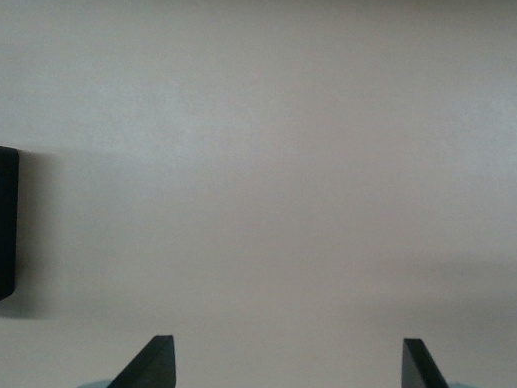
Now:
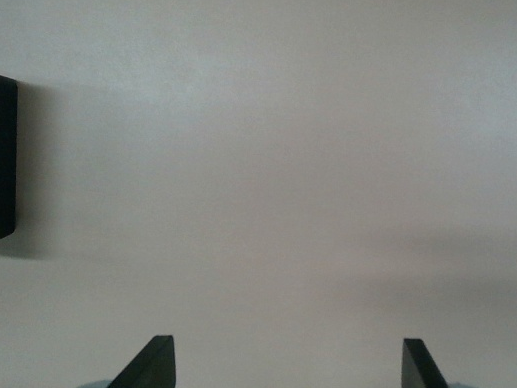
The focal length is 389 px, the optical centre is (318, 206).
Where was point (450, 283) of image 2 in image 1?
[443, 321]
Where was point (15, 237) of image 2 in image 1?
[14, 298]
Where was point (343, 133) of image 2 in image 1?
[327, 181]
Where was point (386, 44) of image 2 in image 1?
[362, 96]
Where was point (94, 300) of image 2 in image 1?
[92, 357]
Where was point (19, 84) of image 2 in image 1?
[20, 153]
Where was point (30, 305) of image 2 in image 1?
[29, 365]
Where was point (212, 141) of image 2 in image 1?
[202, 195]
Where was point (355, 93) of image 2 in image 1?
[336, 143]
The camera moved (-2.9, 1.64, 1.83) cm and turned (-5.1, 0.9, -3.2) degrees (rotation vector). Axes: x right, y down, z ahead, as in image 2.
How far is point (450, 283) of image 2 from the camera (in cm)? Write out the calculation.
In image 1: (443, 321)
Lens distortion: small
Without the rotation = (443, 321) rotated by (5.1, -0.9, 3.2) degrees = (428, 290)
Disparity in x = 428 - 450 = -22 px
Pixels from centre = 428 - 318 = 110 px
Depth = (focal length * move right - pixels from centre * move ahead) / disparity = (389 * (-2.9) - 110 * 1.83) / (-22) = (-1128.1 - 201.3) / (-22) = -1329.4 / (-22) = 60.4 cm
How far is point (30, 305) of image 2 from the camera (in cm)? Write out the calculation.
In image 1: (29, 365)
Lens distortion: small
Without the rotation = (29, 365) rotated by (5.1, -0.9, 3.2) degrees = (21, 312)
Disparity in x = 21 - 30 = -9 px, too small to triangulate
Depth ≈ 58.8 cm
